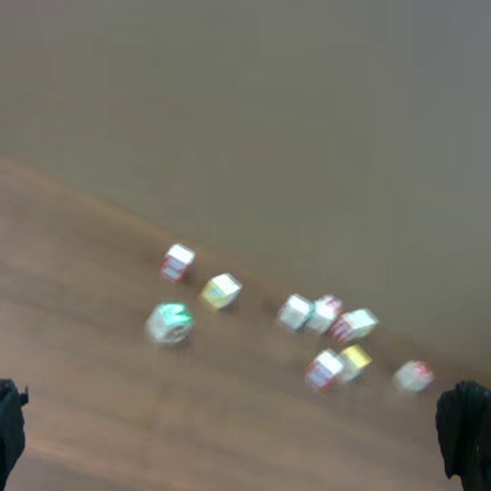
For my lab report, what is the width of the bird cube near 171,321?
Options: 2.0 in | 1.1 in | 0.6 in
2.0 in
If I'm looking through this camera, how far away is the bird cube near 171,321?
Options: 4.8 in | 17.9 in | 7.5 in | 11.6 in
17.9 in
